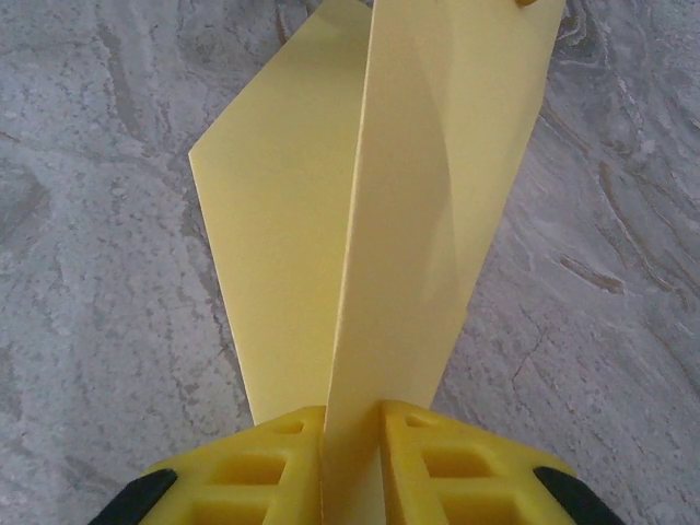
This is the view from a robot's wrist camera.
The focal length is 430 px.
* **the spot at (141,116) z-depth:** 129 millimeters
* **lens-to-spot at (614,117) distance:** 175 millimeters
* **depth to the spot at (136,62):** 136 millimeters
